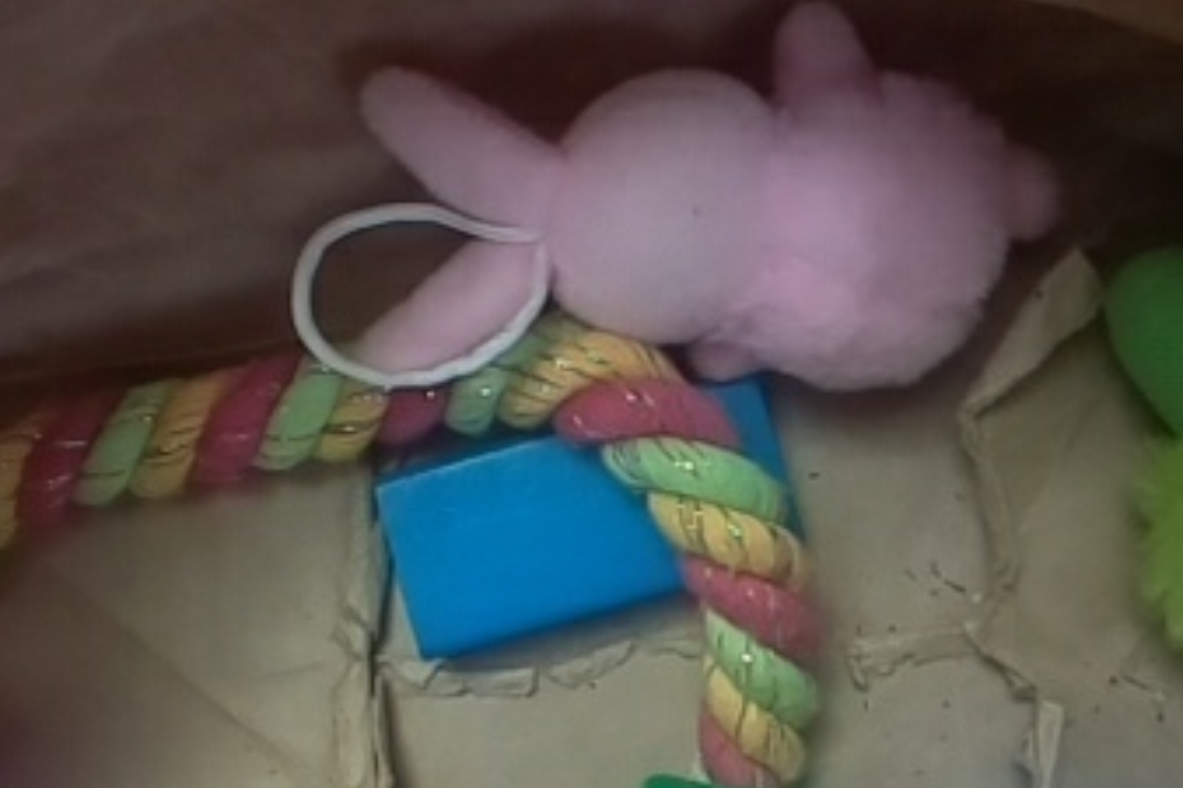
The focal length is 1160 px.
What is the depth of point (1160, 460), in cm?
15.9
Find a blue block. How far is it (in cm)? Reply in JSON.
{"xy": [516, 541], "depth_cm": 17.4}
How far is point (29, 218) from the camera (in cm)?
16.4
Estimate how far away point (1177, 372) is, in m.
0.152
